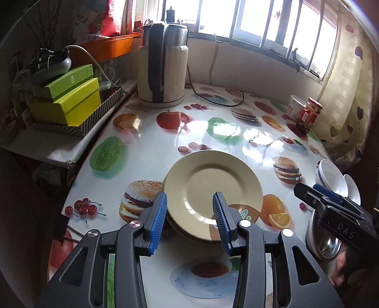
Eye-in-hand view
> Please give distance of point (118, 194) from point (190, 49). Give it in cm. Roughly is fine. Number only.
57
> I'm trying to figure out if point (172, 261) or point (196, 37) is closer to the camera. Which?
point (172, 261)
> Check whether the distance from the camera to point (233, 248) exceeds 10 centimeters. Reply YES or NO.
NO.
> Looking at this photo, what's the depth of point (190, 49)? Give it in cm. Roughly is fine. Number only.
47
